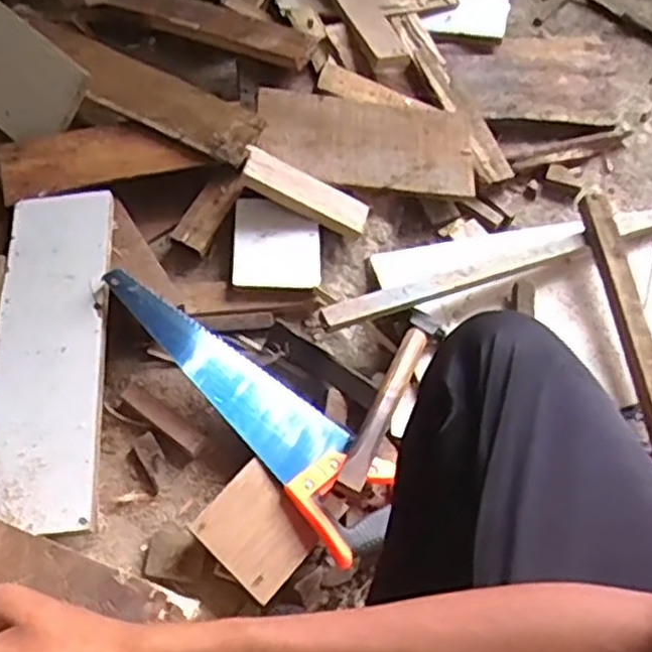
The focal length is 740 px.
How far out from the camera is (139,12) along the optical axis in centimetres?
107.7

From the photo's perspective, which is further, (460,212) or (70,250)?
(460,212)

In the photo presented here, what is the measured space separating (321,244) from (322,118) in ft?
0.570

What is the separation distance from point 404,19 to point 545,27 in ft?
0.910

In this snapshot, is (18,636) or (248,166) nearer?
(18,636)

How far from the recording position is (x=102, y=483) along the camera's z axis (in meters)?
0.750

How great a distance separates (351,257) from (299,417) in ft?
0.815

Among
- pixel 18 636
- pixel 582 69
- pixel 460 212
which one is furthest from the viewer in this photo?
pixel 582 69

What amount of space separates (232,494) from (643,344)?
518 millimetres

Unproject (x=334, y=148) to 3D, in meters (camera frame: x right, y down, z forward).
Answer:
(0.010, -0.226, 0.953)

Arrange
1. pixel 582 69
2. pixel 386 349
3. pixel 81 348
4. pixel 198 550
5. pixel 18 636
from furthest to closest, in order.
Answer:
pixel 582 69 → pixel 386 349 → pixel 81 348 → pixel 198 550 → pixel 18 636

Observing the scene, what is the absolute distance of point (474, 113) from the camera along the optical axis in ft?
3.462

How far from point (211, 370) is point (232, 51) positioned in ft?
1.605

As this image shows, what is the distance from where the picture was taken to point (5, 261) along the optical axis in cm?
85.0

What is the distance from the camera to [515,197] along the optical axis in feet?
3.411

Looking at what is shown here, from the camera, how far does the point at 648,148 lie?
112.2 centimetres

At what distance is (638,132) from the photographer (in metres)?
1.139

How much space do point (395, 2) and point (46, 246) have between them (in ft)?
2.103

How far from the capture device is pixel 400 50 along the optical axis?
105.9 centimetres

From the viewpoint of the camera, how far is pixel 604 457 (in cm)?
52.9

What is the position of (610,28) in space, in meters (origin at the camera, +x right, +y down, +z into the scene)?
(0.466, -0.488, 1.256)

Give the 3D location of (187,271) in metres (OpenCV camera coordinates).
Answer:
(-0.170, -0.067, 0.906)

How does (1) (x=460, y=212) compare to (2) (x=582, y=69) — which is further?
(2) (x=582, y=69)
